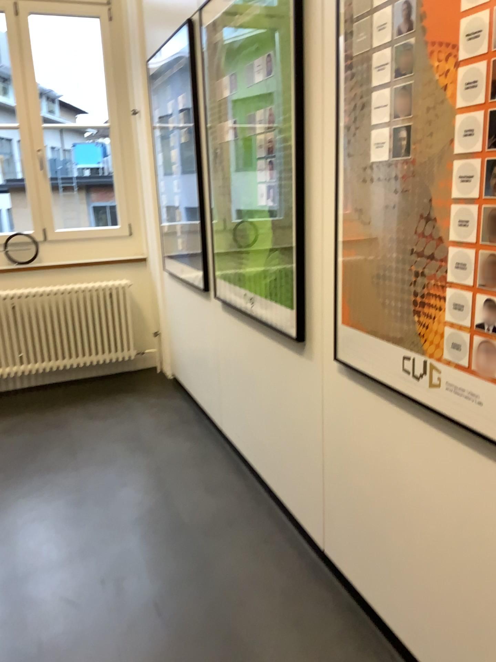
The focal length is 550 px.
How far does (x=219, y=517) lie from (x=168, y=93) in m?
2.12

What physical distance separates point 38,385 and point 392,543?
3113mm

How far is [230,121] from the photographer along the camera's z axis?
2254 millimetres

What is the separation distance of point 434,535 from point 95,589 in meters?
1.24

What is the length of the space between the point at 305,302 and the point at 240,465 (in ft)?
4.23

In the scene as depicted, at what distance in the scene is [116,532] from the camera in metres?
2.29

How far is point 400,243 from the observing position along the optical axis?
4.31 feet

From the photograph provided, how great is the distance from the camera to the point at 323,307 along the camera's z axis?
1.73m

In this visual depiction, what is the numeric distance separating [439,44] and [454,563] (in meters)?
1.18

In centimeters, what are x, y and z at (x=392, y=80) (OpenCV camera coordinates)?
(34, -56, 127)

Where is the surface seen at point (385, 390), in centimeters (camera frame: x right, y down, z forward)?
(37, 18, 147)

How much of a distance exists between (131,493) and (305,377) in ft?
3.67

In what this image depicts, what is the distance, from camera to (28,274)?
13.0 feet

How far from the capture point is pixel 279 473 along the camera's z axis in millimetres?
2320

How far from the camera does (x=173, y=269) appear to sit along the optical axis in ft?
10.6

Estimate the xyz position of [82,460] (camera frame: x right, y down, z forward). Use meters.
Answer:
(-0.87, 0.72, 2.90)

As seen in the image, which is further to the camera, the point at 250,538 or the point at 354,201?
the point at 250,538

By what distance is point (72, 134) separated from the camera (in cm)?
395

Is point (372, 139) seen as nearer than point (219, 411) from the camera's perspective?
Yes

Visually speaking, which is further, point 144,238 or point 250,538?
point 144,238

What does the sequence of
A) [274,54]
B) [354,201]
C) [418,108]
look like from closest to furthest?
[418,108]
[354,201]
[274,54]

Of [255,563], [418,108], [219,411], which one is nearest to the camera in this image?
[418,108]

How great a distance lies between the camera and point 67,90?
386 centimetres
